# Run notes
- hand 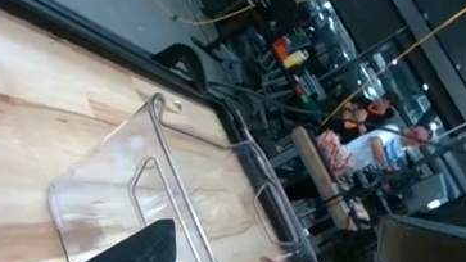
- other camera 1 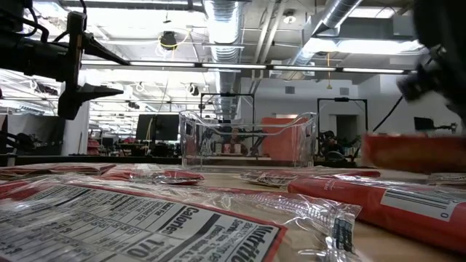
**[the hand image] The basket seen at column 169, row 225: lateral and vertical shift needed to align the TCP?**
left: 1.0 inches, up: 0.3 inches

